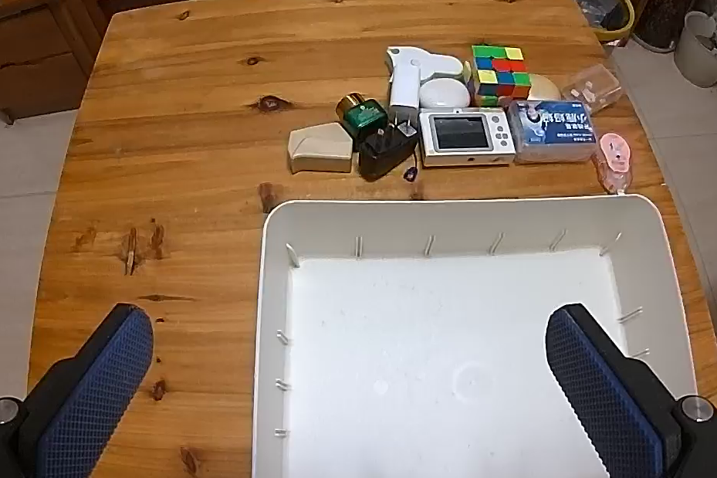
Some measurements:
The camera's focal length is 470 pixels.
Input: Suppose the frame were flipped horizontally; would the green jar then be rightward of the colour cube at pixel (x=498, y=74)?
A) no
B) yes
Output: B
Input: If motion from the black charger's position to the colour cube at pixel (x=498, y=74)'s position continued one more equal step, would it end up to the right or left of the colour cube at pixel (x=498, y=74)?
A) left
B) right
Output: B
